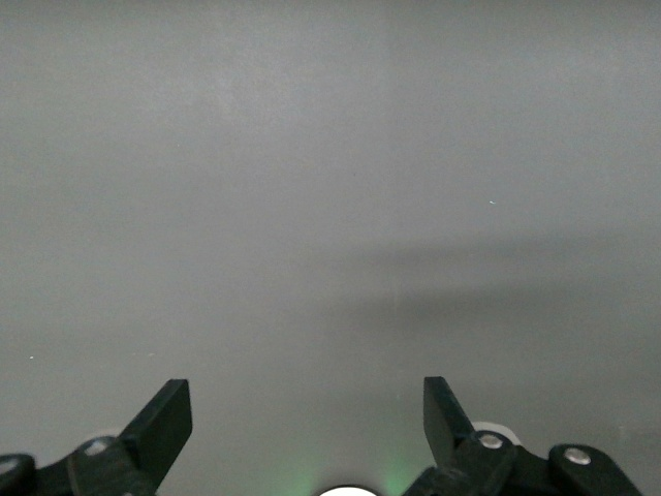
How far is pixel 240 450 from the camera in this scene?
64.5 centimetres

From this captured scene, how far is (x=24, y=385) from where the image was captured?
62.2cm

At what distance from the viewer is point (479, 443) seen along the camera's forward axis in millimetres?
106

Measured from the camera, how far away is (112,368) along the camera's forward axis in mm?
613

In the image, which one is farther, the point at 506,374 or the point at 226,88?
the point at 506,374

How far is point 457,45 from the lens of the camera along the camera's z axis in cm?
49.7

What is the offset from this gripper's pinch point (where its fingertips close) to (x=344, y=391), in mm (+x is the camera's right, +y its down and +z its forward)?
(27, 151, 452)

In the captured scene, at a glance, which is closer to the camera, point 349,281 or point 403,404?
point 349,281

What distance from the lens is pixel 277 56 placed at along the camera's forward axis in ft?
1.652

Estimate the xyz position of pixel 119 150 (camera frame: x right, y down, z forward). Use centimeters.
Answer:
(-28.8, -13.7, 53.4)

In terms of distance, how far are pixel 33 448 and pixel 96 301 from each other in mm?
292

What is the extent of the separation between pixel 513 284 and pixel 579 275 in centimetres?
9.5

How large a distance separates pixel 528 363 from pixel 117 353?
0.625 metres

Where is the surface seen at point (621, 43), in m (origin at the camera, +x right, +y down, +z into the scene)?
(0.358, -0.259, 0.495)

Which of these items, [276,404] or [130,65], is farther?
[276,404]

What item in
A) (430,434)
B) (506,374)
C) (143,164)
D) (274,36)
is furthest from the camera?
(506,374)

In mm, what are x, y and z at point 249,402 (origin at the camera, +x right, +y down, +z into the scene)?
(-132, 234, 624)

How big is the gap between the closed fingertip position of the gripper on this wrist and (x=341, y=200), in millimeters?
405

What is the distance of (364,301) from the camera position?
580mm

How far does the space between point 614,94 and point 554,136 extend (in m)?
0.087

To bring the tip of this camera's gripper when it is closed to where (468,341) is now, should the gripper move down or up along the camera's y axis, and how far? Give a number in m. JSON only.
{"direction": "down", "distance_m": 0.070}

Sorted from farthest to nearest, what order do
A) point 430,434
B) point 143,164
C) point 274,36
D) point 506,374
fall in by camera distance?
point 506,374
point 143,164
point 274,36
point 430,434

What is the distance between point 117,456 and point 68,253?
0.572 meters

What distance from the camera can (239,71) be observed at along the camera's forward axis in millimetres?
508

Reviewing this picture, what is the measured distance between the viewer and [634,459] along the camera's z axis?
2.097 ft

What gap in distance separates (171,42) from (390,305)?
453 mm

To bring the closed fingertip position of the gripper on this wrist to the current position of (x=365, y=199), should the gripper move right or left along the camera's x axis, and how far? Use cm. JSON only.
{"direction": "right", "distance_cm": 5.3}
